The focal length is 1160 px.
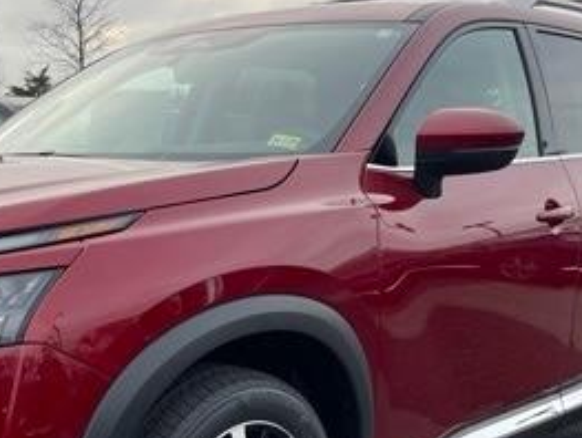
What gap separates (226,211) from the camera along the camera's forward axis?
2.72 m

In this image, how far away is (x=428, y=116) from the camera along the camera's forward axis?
329 cm

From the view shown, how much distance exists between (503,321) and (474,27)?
946 mm

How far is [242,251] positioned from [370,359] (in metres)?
0.55

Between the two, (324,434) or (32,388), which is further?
(324,434)

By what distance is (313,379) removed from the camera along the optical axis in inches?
119

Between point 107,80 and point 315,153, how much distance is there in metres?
1.25

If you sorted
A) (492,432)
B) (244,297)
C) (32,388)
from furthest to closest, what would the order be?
(492,432) > (244,297) > (32,388)

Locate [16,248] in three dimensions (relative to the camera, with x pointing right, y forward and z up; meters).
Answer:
(-0.56, 2.31, -0.06)

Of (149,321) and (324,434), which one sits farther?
(324,434)

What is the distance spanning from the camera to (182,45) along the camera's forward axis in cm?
405

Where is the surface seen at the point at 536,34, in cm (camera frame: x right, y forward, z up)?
(83, 417, 62)

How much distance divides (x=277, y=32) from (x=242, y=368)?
1412 mm

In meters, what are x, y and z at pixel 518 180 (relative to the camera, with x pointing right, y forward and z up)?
(0.70, 3.73, 0.11)

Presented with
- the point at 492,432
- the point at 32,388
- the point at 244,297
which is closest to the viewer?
the point at 32,388

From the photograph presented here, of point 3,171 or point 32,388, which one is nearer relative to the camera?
point 32,388

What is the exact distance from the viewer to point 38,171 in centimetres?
296

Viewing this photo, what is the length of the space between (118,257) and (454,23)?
1677 millimetres

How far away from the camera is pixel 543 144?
3997 millimetres

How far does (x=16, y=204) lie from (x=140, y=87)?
5.00 feet

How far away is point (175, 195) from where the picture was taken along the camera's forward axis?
2638mm

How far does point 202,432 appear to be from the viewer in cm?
253

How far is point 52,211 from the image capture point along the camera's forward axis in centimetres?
241
